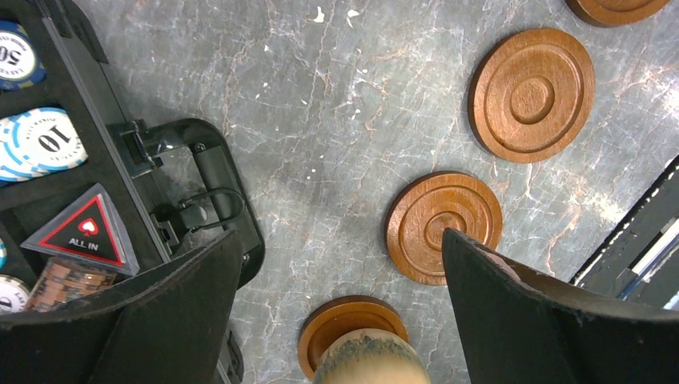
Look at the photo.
I want to know how far the spot at (448, 160) is from the camera. [inches]
Answer:
12.0 inches
Which is closer to the camera if you compare the spot at (395, 20) and the spot at (311, 274)?
Answer:
the spot at (395, 20)
Estimate depth: the spot at (456, 126). [inches]
Answer:
11.7 inches
Give me the depth of the spot at (586, 262). [inches]
Answer:
14.1 inches
how far away is the spot at (26, 284) from the camera in this shot
[inches]
Answer:
9.2 inches
The spot at (456, 126) is how far from the spot at (586, 262) (inches)?
Answer:
8.4 inches
Depth reading at the spot at (497, 148) (inches)?
Answer:
11.6 inches
